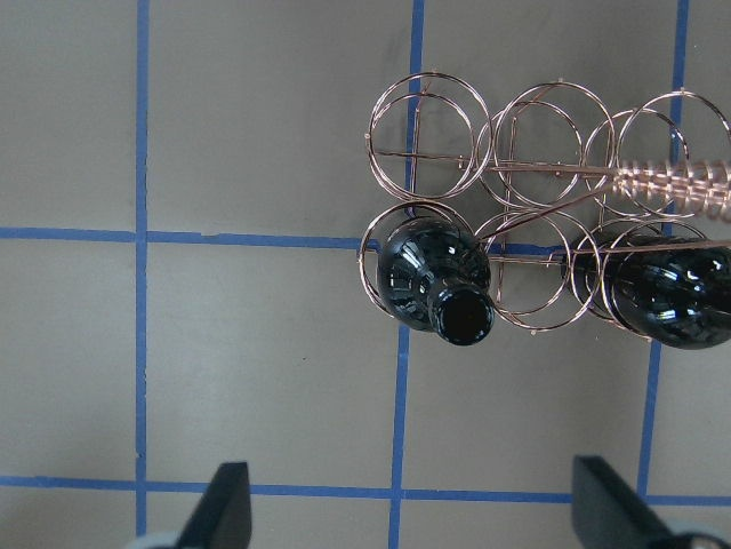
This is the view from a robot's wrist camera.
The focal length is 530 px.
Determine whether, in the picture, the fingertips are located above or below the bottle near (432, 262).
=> below
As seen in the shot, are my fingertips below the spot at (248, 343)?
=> yes
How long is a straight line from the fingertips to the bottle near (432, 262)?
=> approx 16.8 centimetres
